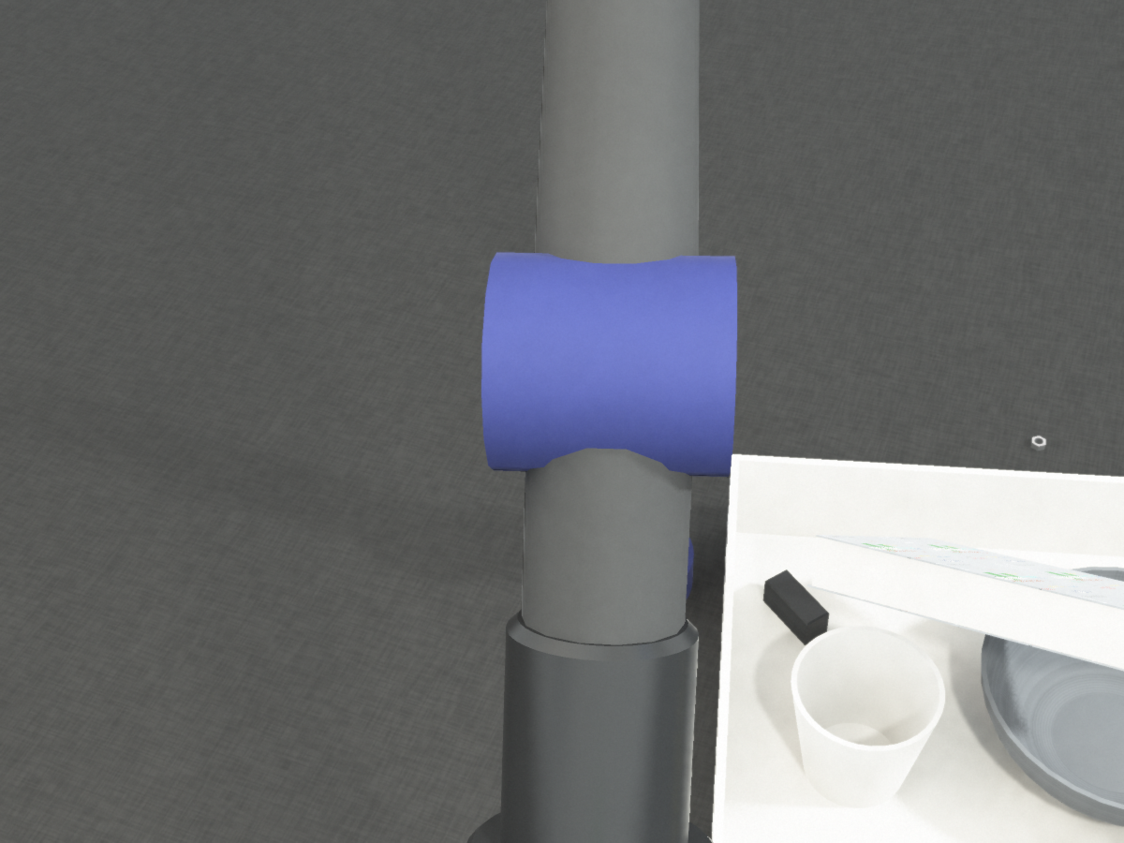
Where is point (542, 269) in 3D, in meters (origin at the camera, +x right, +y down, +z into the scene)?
(-0.005, -0.039, 0.387)

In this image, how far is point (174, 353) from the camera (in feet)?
3.971

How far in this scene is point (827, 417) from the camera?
3.723 feet

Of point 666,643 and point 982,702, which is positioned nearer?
point 666,643

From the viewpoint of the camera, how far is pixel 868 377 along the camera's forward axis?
1165 mm

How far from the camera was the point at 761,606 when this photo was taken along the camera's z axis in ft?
3.299

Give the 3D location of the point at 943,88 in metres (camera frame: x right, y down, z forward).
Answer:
(0.364, -0.318, 1.447)

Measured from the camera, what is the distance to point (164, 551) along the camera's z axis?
1.061m

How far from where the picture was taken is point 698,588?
1.022 metres

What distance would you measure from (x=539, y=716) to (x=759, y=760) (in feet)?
1.816

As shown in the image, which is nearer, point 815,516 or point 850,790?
point 850,790

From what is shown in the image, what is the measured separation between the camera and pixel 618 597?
39.0 cm

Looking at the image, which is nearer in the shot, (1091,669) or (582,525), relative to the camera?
(582,525)

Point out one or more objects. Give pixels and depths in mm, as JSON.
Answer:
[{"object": "block", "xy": [795, 607], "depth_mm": 975}]

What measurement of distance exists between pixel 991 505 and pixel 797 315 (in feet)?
0.897

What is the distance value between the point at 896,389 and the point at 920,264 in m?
0.155

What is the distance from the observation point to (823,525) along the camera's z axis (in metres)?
1.037

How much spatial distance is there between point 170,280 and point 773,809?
0.687 m
